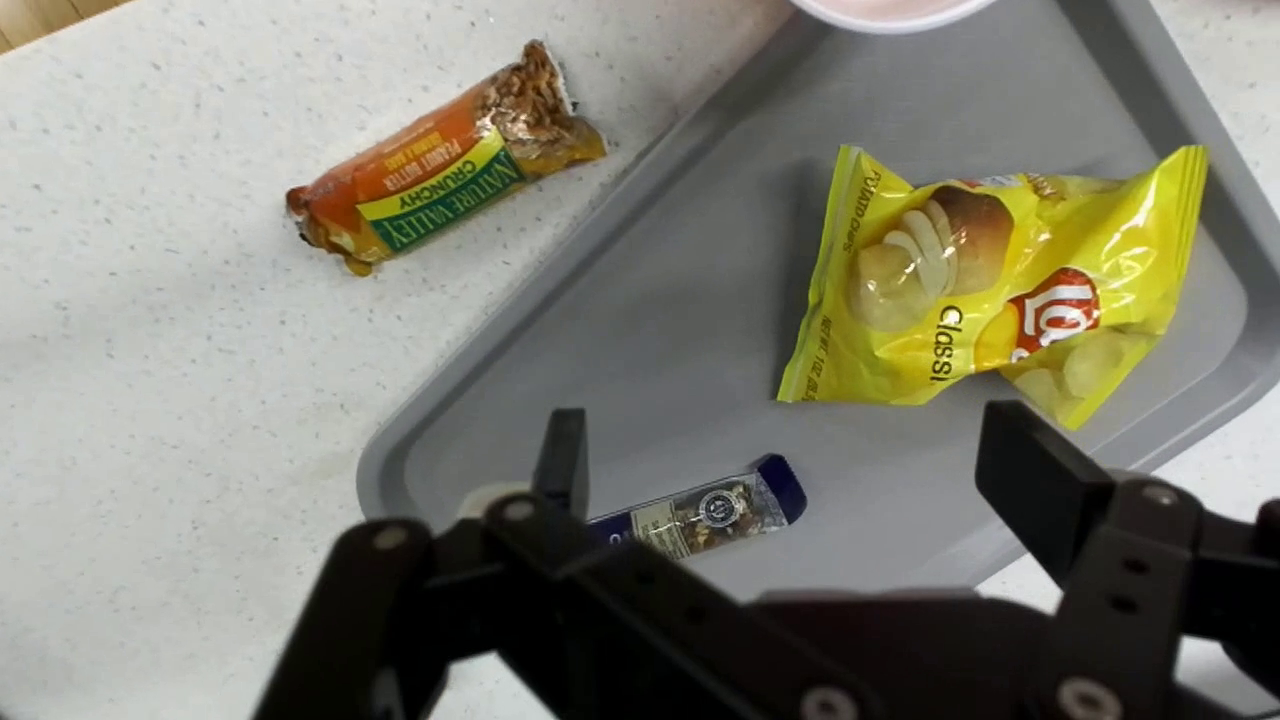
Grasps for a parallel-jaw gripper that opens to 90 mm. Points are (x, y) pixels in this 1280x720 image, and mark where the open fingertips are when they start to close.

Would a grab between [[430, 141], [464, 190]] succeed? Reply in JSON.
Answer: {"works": false, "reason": "too_narrow"}

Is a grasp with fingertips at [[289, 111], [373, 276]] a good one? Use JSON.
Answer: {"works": false, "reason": "off_balance"}

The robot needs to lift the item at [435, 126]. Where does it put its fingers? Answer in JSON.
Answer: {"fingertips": [[399, 95], [491, 231]]}

